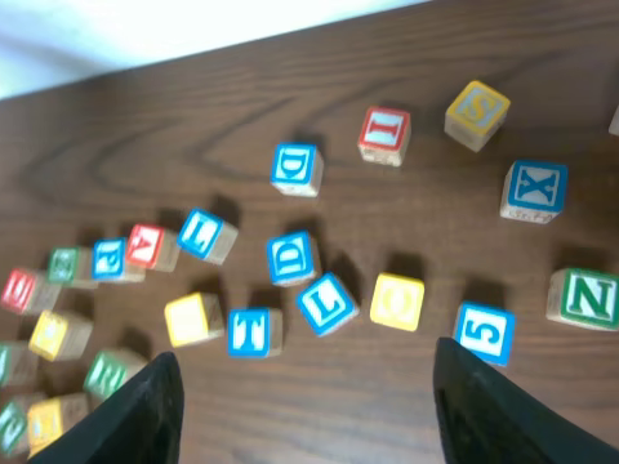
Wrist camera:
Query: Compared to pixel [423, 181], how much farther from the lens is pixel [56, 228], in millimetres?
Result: 82 millimeters
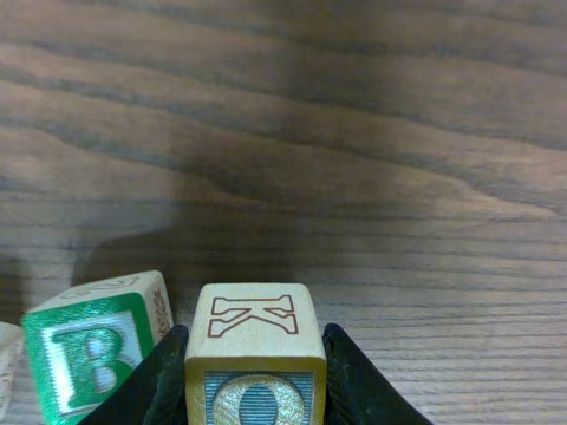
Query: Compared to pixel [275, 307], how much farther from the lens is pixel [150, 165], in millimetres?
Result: 26 millimeters
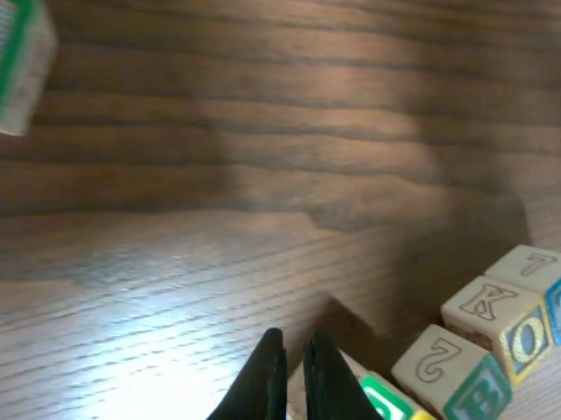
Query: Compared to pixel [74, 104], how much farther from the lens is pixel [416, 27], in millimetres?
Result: 44 millimeters
